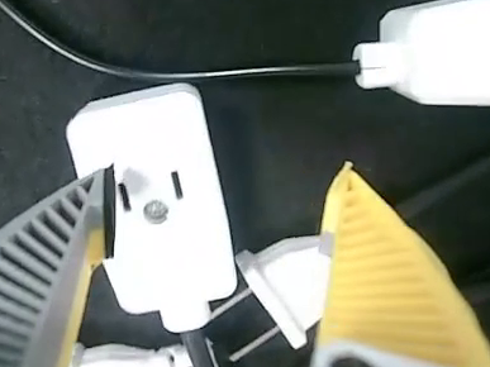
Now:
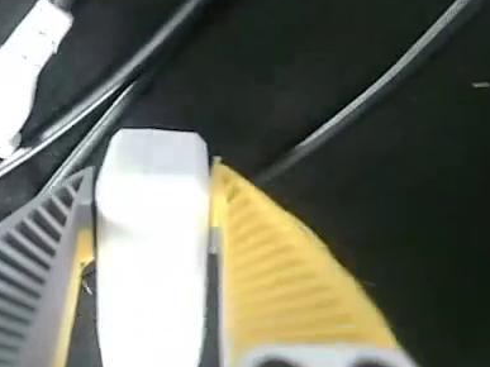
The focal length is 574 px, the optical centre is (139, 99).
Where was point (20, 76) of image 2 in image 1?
hidden
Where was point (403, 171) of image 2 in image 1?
out of view
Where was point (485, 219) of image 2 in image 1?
out of view
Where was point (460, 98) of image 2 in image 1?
out of view
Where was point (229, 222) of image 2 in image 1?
moved
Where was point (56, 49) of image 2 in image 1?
hidden
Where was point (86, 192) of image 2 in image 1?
on the gripper
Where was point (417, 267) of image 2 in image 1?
out of view
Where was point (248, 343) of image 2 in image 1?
on the gripper
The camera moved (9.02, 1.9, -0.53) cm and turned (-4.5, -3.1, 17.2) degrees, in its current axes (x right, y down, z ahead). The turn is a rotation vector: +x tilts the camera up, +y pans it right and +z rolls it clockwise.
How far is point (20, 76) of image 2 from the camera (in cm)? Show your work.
Same point in image 1: hidden, so can't triangulate
Estimated depth: about 13.8 cm
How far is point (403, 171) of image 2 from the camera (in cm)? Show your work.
Same point in image 1: out of view, so can't triangulate
Estimated depth: about 15.0 cm
